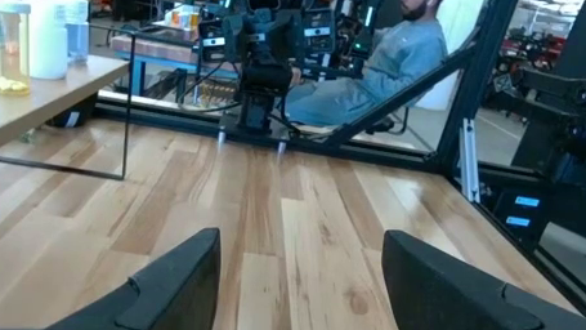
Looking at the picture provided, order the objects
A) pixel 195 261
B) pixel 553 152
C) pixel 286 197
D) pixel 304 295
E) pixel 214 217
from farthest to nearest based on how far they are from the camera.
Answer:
pixel 553 152 > pixel 286 197 > pixel 214 217 > pixel 304 295 > pixel 195 261

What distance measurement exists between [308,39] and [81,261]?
39.3 cm

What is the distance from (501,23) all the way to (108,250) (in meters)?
0.673

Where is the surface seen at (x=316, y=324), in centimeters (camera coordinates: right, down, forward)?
(1.9, 13.4, 34.8)

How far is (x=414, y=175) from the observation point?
0.764 m

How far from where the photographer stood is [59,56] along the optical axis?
33.9cm

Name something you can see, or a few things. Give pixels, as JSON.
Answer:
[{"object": "seated person", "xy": [398, 52]}]

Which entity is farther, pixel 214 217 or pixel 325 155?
pixel 325 155

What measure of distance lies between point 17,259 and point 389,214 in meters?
0.444

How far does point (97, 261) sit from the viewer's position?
1.190 ft

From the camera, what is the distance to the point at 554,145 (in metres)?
0.834

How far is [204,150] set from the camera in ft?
2.209

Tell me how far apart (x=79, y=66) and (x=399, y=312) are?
40.1cm

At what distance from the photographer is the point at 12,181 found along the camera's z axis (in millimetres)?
458

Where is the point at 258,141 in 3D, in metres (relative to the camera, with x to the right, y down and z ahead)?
(-0.062, -0.041, 0.737)

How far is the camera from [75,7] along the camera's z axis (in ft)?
1.279

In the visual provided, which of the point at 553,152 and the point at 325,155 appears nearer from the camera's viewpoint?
the point at 325,155

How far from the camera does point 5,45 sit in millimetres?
283
